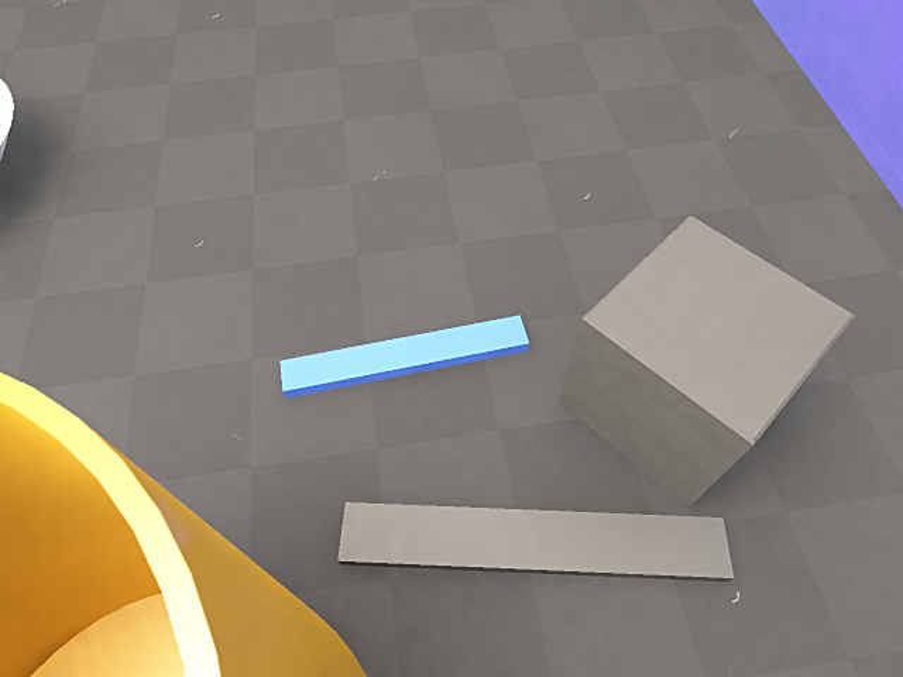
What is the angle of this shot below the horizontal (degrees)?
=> 58
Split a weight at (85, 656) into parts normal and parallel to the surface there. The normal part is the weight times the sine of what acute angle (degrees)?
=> 90
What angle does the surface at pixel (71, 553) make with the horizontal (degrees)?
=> 90
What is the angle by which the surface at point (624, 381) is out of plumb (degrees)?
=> 0
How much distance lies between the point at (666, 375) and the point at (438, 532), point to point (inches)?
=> 4
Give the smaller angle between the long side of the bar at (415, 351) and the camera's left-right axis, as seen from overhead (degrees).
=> 12
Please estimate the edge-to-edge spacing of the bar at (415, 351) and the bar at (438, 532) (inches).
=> 2
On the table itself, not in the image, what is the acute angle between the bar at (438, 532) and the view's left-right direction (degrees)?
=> 3
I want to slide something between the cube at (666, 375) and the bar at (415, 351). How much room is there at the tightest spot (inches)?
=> 1
